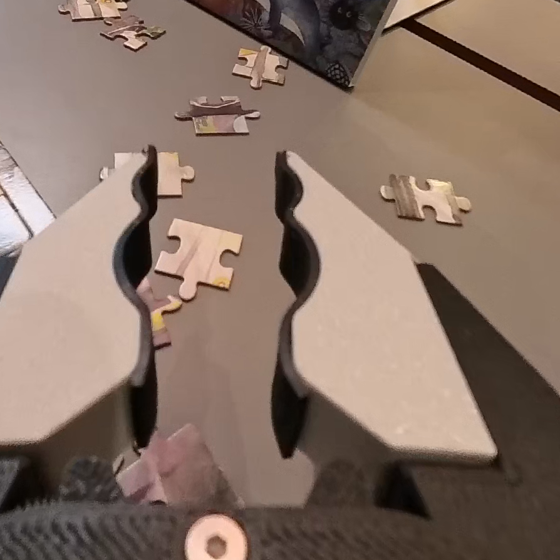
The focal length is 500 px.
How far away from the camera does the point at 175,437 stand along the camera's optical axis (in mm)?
185

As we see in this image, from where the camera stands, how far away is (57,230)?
9.5 cm

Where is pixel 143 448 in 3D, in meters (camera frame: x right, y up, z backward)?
(-0.049, -0.055, -0.180)

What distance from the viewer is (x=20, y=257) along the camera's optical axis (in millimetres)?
89

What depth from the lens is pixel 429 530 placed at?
59 millimetres

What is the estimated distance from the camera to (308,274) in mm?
100

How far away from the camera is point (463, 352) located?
82 mm

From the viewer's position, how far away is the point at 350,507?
63mm

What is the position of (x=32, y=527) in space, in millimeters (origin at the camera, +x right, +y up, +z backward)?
(-26, -25, -53)

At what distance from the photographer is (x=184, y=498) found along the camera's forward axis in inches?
6.90

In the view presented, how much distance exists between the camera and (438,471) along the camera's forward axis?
68 mm

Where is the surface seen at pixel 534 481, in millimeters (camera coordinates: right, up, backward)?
(29, -22, -68)
